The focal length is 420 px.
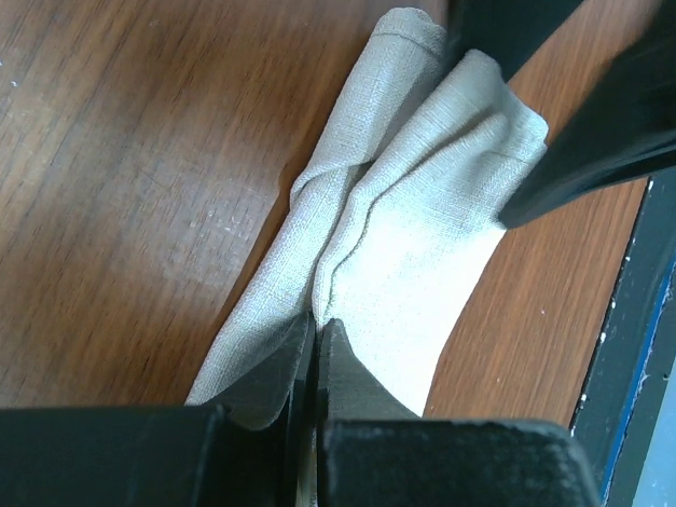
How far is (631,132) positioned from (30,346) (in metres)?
0.151

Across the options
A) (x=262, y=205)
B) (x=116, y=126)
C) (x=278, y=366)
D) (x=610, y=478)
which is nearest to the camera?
(x=278, y=366)

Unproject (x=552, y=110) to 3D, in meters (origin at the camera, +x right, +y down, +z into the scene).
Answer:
(0.116, -0.077, 0.224)

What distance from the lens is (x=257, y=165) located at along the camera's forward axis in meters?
0.140

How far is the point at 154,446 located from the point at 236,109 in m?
0.121

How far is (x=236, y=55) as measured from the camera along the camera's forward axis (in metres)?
0.133

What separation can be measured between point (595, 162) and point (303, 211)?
8.5 cm

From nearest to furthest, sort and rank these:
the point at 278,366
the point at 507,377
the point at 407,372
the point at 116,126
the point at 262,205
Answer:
1. the point at 278,366
2. the point at 116,126
3. the point at 262,205
4. the point at 407,372
5. the point at 507,377

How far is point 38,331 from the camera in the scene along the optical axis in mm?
112

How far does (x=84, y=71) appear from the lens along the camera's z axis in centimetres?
11.2

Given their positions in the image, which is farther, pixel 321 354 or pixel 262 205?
pixel 262 205

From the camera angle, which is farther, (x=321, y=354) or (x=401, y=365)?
(x=401, y=365)

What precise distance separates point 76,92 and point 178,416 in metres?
0.112

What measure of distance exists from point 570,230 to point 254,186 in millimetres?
195

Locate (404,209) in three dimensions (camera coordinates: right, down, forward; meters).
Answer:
(0.023, -0.015, 0.147)

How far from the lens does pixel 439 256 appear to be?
0.157 meters

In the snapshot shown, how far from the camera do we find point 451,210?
0.152m

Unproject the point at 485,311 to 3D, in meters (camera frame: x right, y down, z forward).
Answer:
(0.074, 0.029, 0.209)

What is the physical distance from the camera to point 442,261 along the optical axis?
15.9cm

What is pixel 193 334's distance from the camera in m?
0.134

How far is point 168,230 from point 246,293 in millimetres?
31

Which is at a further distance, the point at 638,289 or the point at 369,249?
the point at 638,289

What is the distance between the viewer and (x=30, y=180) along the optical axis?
108 millimetres
